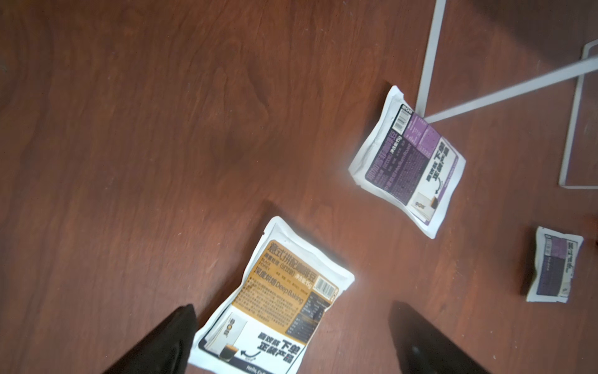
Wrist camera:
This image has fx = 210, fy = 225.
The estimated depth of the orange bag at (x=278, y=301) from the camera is 16.8 cm.
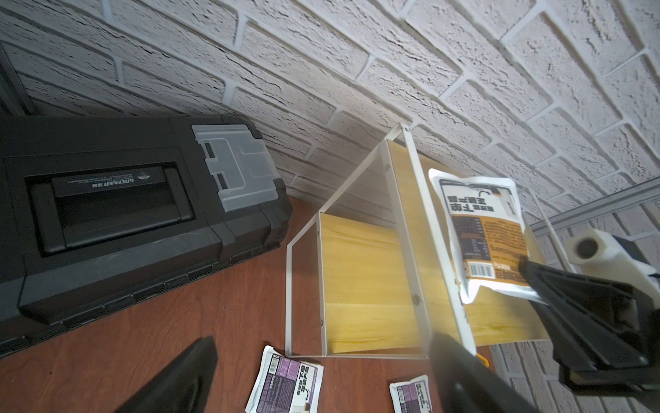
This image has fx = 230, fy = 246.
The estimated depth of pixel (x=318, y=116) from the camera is 41.5 cm.
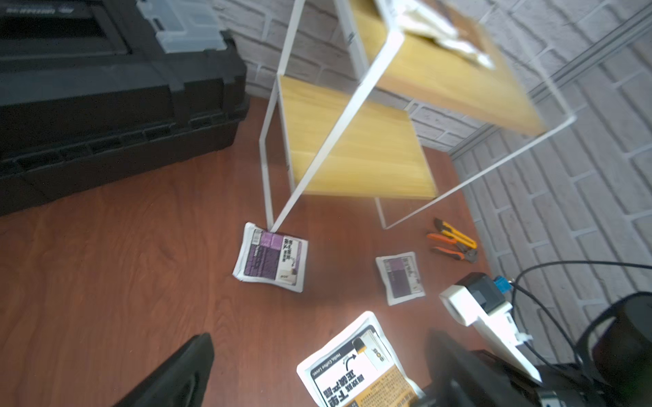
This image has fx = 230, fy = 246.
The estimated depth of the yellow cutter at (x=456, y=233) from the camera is 67.1 cm.
